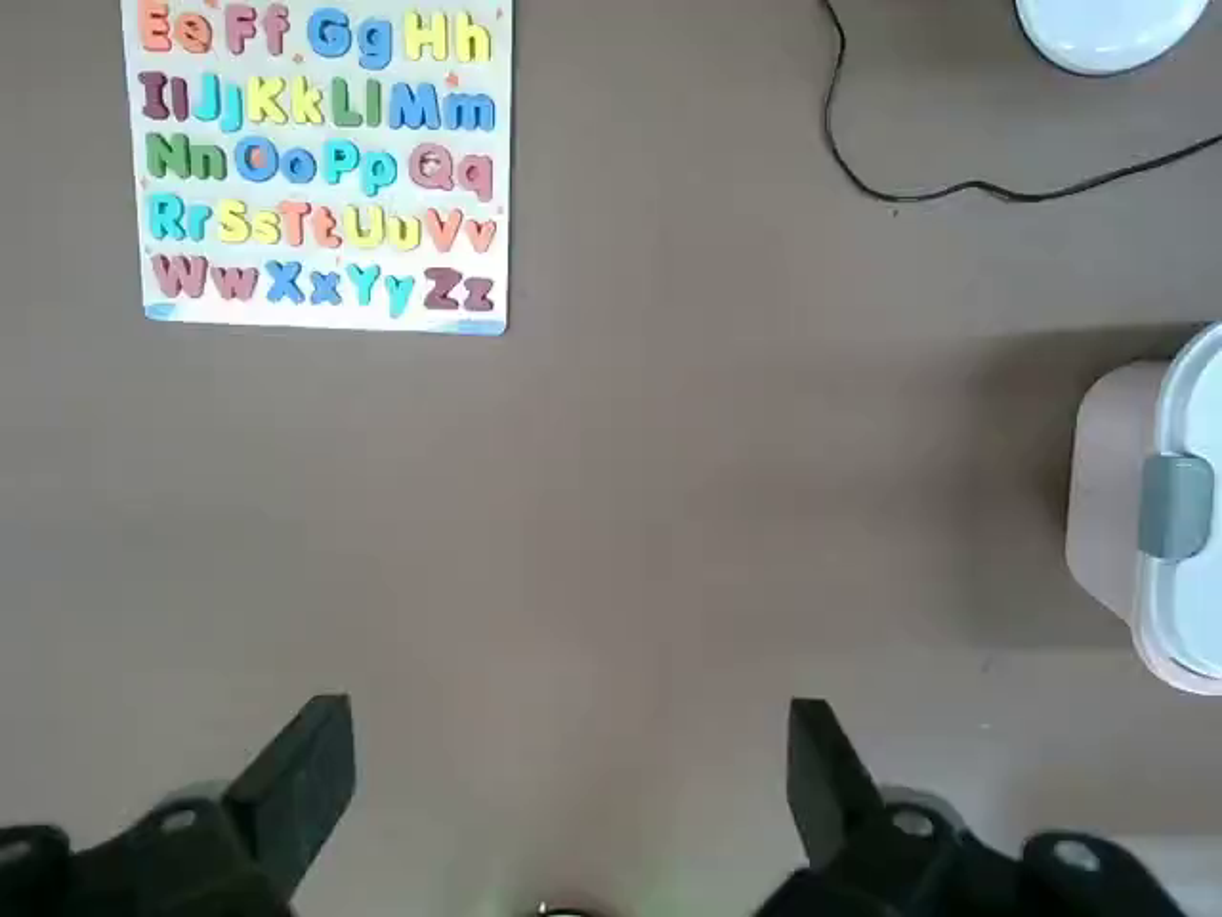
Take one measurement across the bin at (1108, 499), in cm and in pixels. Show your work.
Physical size ≈ 21.7 cm
Edge pixels: (1142, 362), (1142, 661)
Size in pixels = 661 - 362 = 299 px
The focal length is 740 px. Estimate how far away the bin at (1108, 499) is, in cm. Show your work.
Distance from the camera = focal length · physical size / size in pixels = 740 · 21.7 / 299 = 53.7 cm
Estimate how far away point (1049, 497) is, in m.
0.616
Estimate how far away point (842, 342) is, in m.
0.595
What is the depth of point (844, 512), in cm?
62.5
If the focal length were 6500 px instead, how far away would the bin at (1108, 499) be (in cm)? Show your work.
Distance from the camera = focal length · physical size / size in pixels = 6500 · 21.7 / 299 = 471.7 cm
